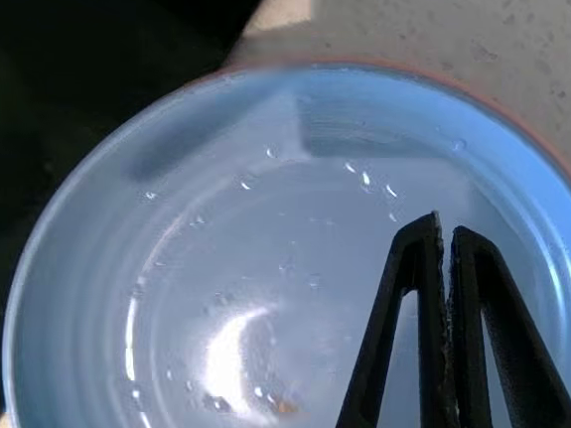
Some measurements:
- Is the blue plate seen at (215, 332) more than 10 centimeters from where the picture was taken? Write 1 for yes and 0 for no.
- 1
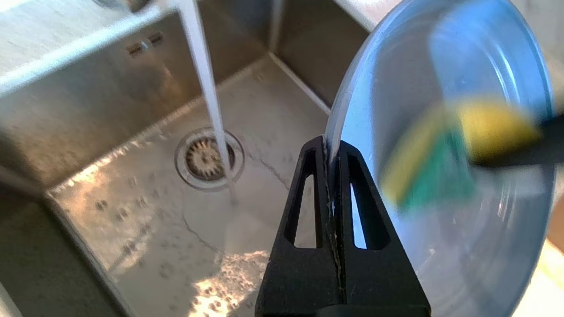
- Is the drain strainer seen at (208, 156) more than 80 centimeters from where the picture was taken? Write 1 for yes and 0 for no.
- 0
